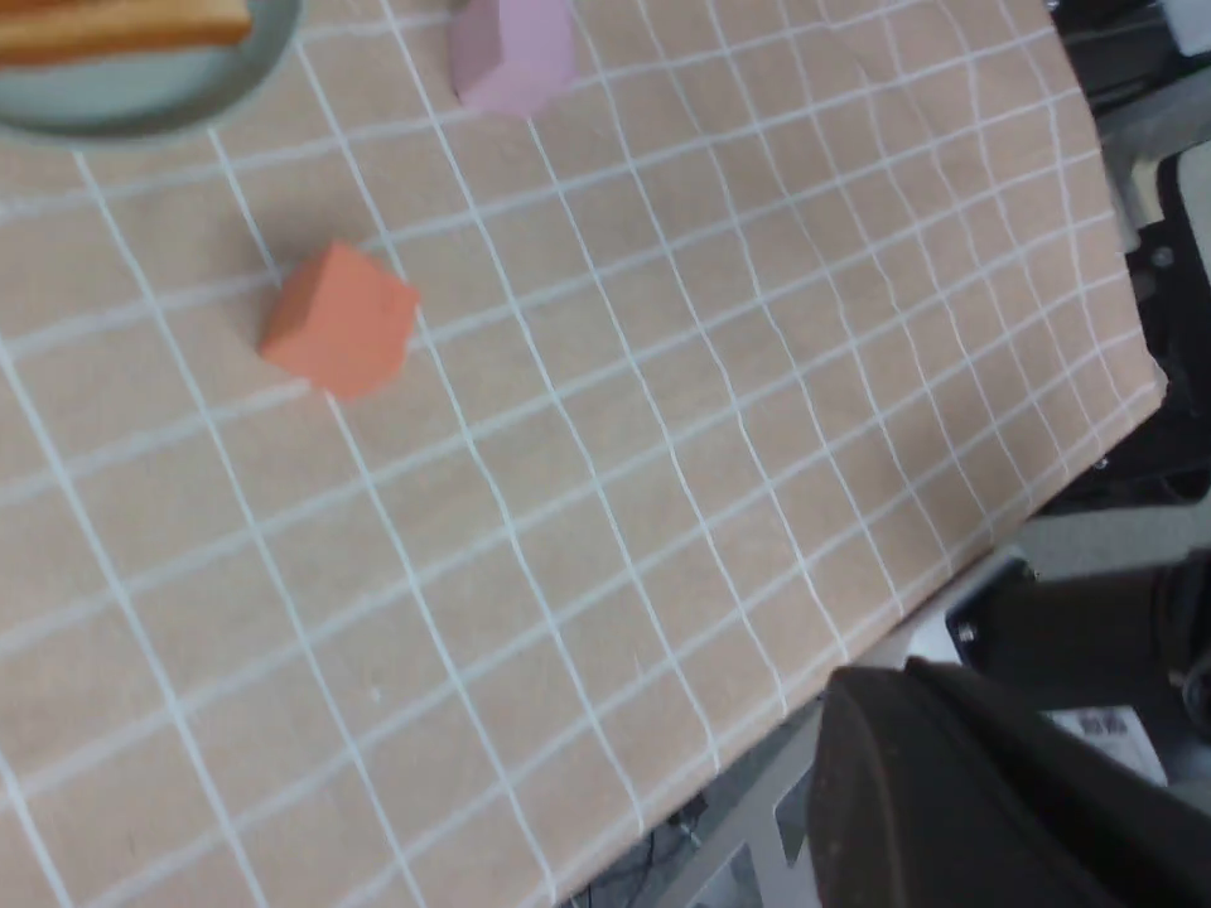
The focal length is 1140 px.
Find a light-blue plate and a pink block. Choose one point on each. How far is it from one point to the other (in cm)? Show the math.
Light-blue plate: at (138, 98), depth ~ 37.5 cm
Pink block: at (496, 83), depth ~ 46.5 cm
Offset across the image ~ 12.6 cm
Depth offset = 46.5 - 37.5 = 9.0 cm
Distance = sqrt(offset across the image**2 + depth offset**2) = sqrt(12.6**2 + 9.0**2) = 15.5 cm
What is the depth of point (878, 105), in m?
0.67
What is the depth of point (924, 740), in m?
0.10
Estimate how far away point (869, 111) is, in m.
0.66
